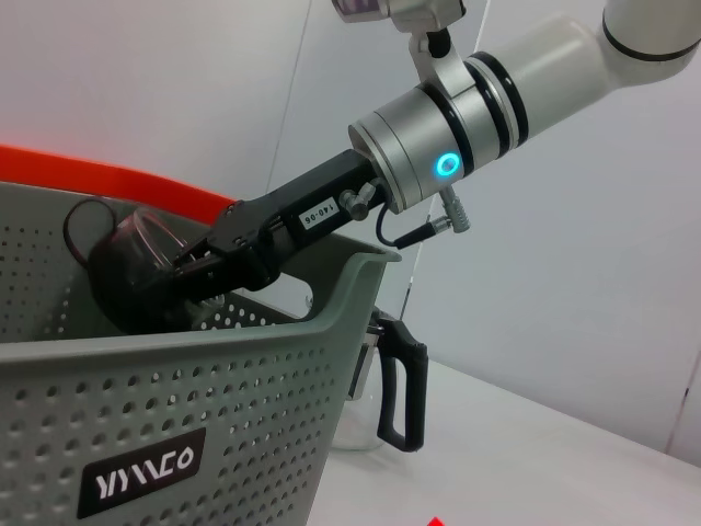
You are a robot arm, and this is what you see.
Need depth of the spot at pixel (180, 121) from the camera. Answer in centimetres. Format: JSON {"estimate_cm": 54.9}
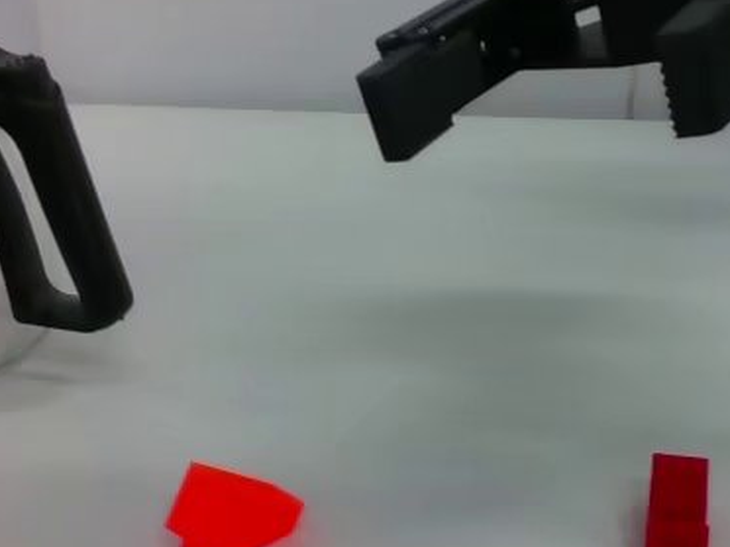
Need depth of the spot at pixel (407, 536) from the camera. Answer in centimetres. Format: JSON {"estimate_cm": 32.5}
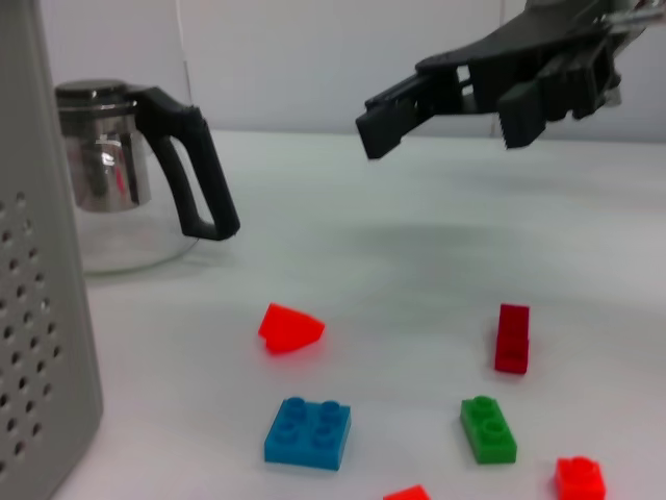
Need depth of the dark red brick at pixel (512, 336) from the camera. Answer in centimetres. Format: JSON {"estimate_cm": 33.2}
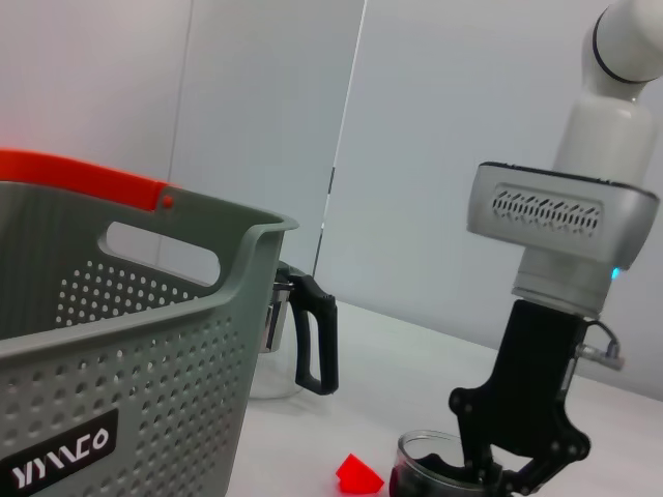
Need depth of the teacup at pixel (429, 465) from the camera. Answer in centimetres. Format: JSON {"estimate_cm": 44.2}
